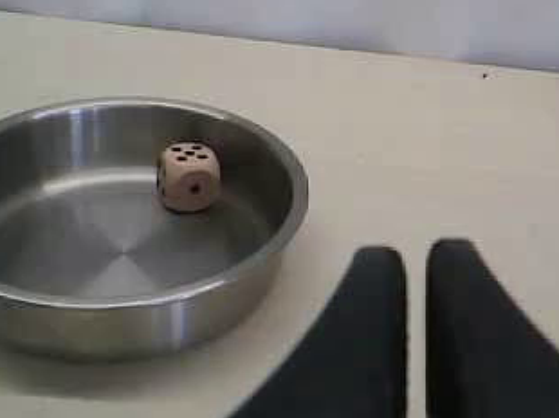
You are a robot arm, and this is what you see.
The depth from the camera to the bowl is 14.1 in.
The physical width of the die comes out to 1.3 in.
